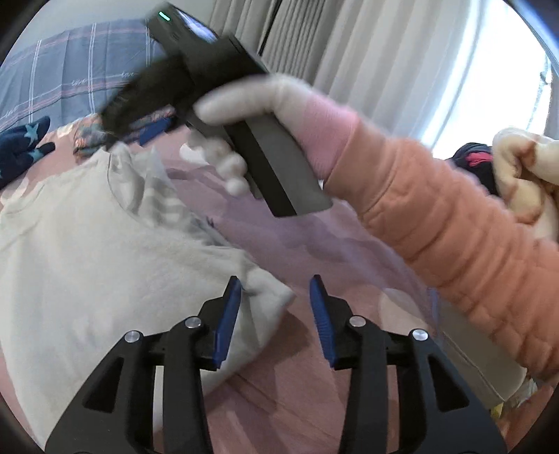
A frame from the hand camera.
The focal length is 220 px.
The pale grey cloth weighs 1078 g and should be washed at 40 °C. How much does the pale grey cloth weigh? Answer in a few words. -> 1078 g
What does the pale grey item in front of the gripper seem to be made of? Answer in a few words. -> Soft fabric
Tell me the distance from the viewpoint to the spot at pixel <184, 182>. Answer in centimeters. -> approximately 22.0 cm
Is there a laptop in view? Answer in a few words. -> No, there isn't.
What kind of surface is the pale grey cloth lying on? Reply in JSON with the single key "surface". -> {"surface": "bed"}
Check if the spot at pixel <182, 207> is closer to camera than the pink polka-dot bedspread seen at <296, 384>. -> no
